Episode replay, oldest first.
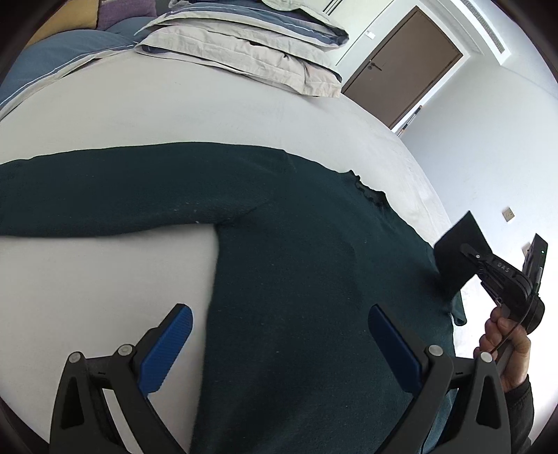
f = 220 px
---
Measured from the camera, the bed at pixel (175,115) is 27.8 centimetres away.
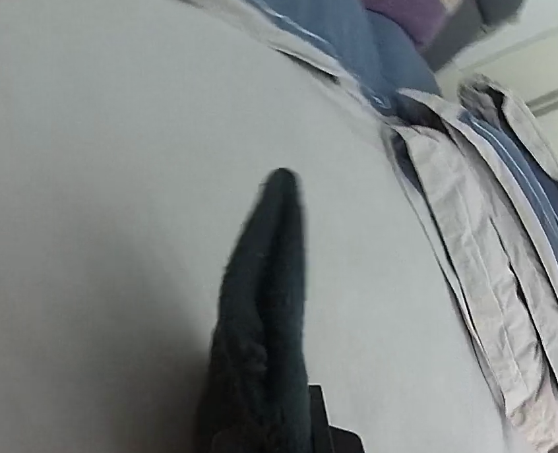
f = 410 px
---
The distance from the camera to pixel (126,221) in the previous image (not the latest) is 15.1 centimetres.
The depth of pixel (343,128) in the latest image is 57.6 centimetres.
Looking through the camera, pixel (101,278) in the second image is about 18.6 centimetres away.
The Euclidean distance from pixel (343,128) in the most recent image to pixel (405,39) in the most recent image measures 54.6 centimetres.
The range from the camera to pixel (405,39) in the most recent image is 93.7 centimetres.
